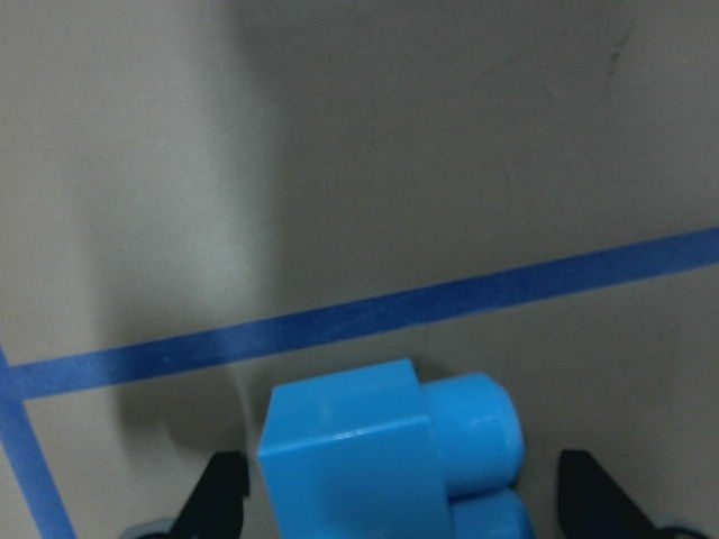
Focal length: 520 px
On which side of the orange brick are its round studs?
The right, but the brick is light blue.
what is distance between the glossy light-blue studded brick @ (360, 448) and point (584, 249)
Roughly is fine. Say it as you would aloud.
Eight centimetres.
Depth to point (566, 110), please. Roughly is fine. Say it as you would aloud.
Thirteen centimetres.
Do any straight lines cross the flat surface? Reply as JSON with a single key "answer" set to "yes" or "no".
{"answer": "yes"}
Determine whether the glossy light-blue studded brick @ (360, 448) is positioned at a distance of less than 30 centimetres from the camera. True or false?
True.
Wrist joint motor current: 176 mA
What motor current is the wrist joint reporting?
176 mA
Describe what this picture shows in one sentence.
A light-blue brick with round studs on its right side sits between dark gripper fingers on a grey surface marked with dark blue lines.
